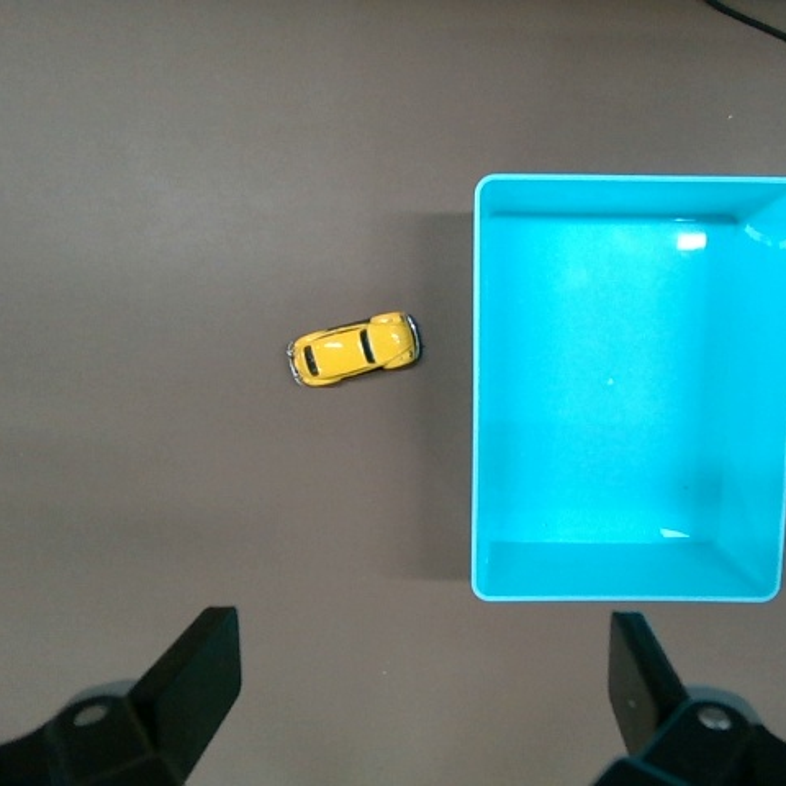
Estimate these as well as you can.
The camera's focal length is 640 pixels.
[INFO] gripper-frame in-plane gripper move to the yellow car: left 104mm, up 49mm
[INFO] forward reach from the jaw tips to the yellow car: 381mm
